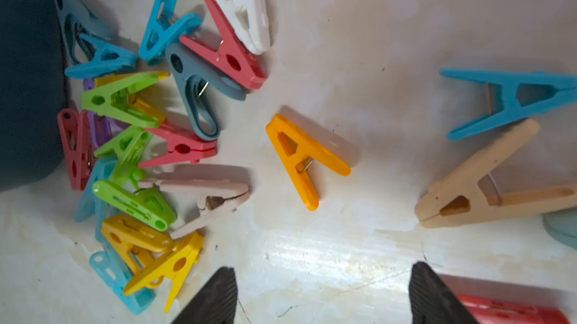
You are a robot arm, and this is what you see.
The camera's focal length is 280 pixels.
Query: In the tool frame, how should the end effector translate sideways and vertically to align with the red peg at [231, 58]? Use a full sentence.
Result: Aligning the claw with the red peg at [231, 58] in the gripper's own frame takes 5.3 cm to the left and 5.0 cm up.
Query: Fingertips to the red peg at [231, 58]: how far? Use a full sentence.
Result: The distance from the fingertips to the red peg at [231, 58] is 11.7 cm.
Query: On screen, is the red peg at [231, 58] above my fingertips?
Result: Yes.
